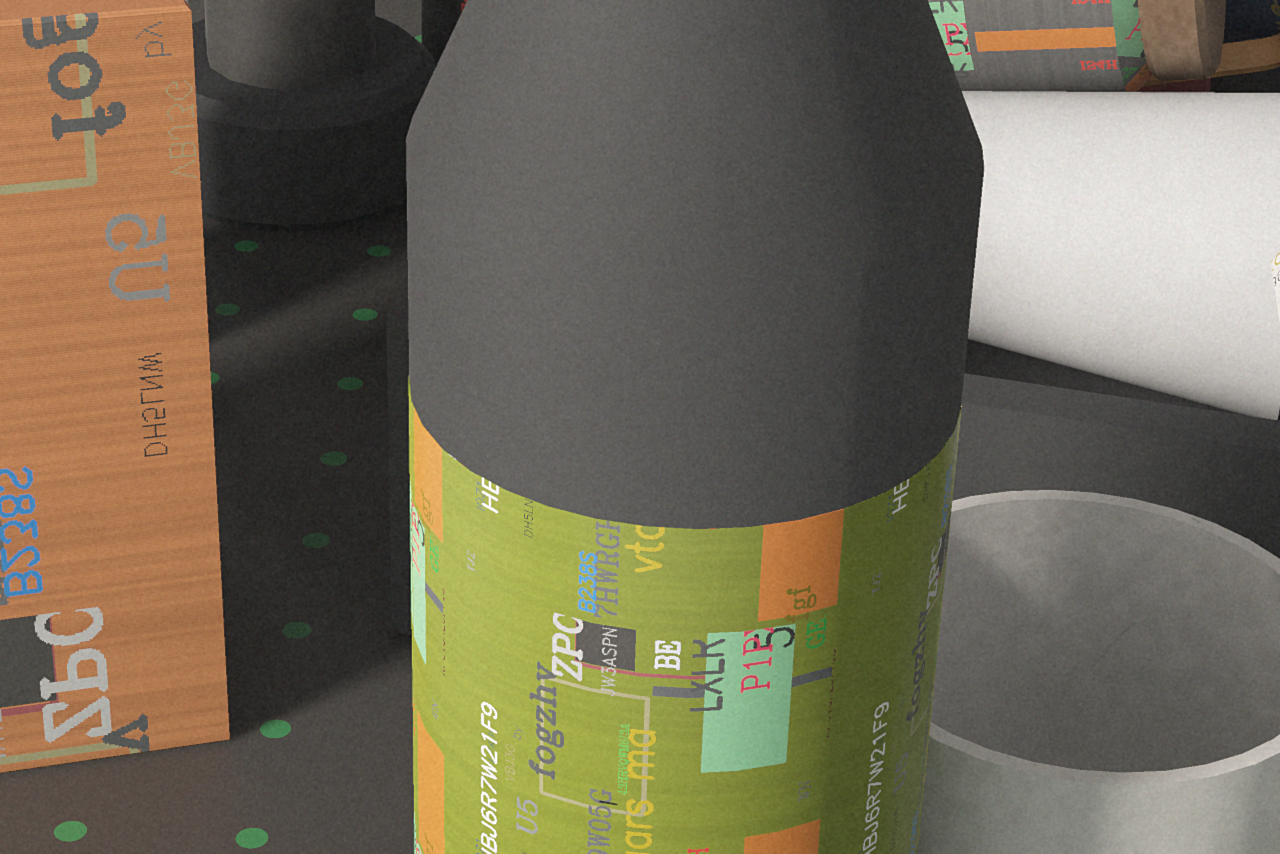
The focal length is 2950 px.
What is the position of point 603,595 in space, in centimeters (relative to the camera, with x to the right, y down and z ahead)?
(-0.5, 2.2, 38.1)

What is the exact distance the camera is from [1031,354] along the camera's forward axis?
68.8cm

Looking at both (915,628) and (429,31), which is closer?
(915,628)

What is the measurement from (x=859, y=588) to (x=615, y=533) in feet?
0.115

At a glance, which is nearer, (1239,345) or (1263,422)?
(1263,422)

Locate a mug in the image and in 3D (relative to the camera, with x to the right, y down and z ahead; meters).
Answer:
(1103, 682), at (0.085, 0.047, 0.539)

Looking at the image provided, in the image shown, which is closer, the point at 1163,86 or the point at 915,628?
the point at 915,628

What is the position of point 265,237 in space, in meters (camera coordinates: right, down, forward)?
(-0.097, -0.049, 0.764)

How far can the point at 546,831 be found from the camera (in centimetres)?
40.4

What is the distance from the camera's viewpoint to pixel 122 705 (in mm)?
568

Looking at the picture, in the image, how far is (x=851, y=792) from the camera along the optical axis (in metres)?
0.407

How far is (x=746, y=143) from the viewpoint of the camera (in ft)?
1.161

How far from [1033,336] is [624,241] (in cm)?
33.3

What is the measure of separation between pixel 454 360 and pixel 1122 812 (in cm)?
14.0

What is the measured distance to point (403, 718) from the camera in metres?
0.588

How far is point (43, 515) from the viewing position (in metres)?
0.542

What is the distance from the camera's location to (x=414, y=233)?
0.383m

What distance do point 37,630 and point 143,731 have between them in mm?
33
